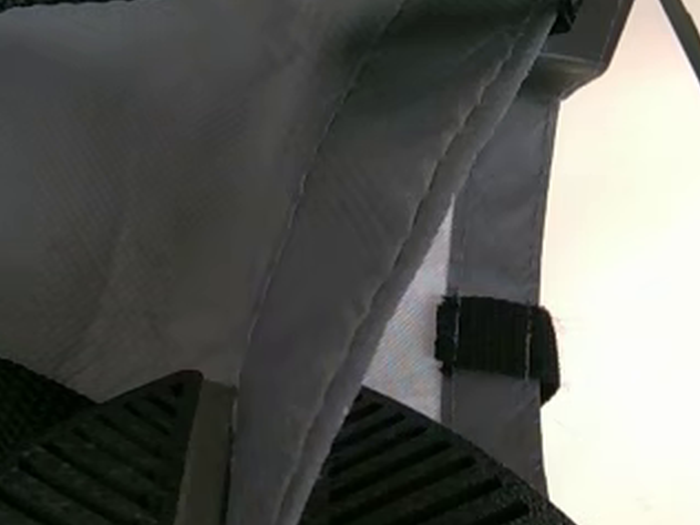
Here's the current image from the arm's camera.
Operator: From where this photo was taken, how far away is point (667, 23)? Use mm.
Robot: about 515 millimetres
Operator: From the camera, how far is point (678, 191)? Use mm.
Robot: about 472 millimetres
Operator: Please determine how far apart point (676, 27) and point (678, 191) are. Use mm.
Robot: about 110 millimetres
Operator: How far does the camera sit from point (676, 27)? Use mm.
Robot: about 518 millimetres
